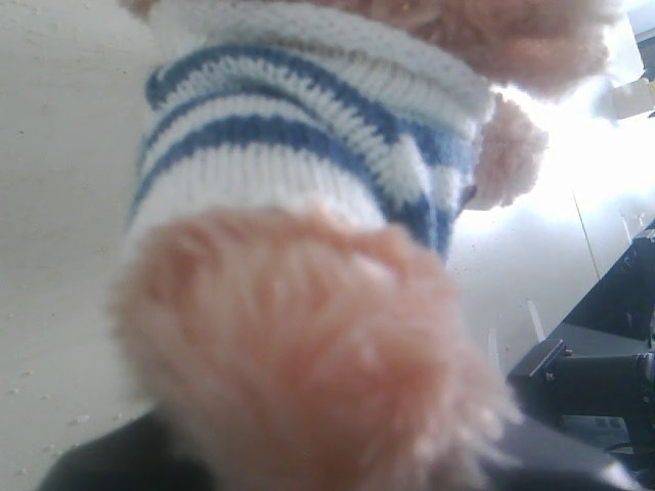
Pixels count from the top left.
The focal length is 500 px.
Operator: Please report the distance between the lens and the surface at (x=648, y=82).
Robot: It's about 1.369 m away.
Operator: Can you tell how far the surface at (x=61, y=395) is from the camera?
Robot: 0.236 m, roughly.
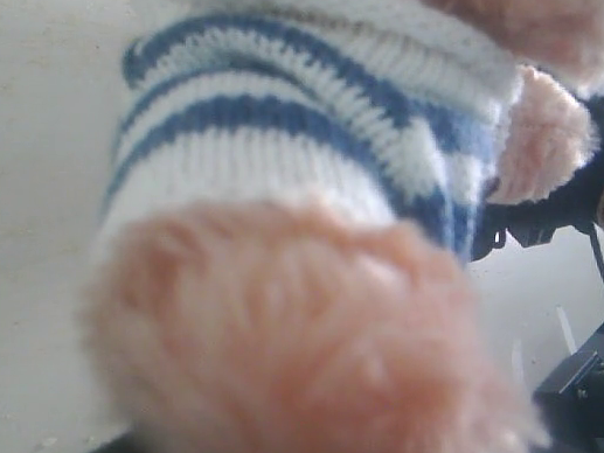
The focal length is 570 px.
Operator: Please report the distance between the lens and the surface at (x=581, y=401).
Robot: It's about 0.526 m away.
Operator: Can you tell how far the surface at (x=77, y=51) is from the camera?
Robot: 0.297 m, roughly.
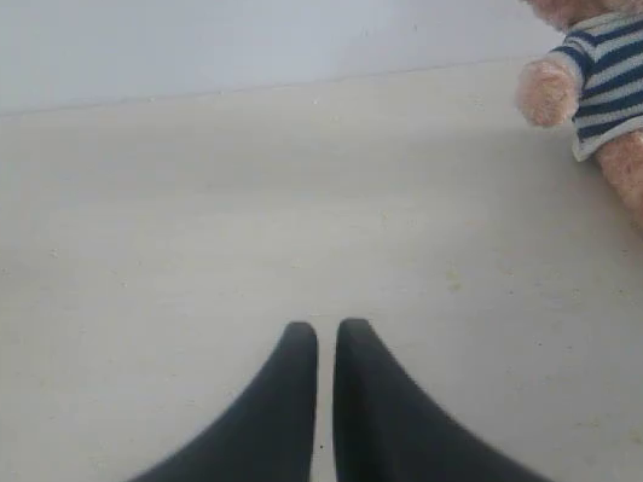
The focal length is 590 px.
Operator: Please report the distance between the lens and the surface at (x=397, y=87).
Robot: It's about 0.646 m away.
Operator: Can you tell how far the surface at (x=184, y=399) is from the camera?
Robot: 0.330 m, roughly.
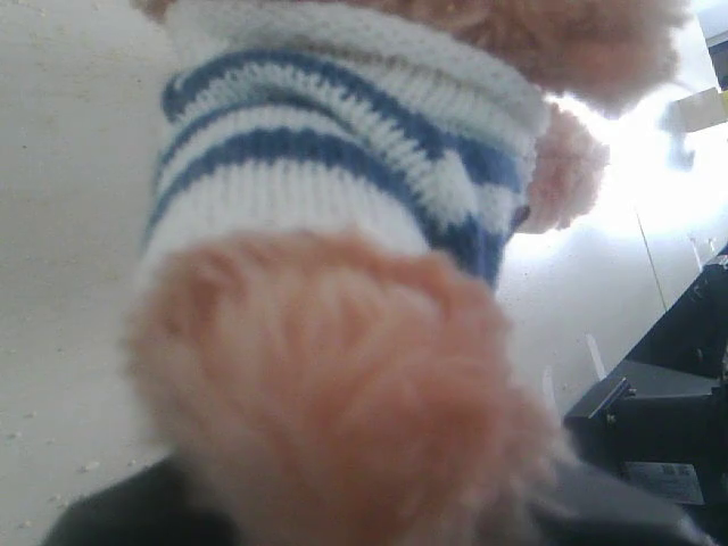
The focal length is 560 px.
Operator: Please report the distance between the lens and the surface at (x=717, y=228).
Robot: It's about 1.250 m away.
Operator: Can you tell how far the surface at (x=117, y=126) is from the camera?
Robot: 0.287 m, roughly.
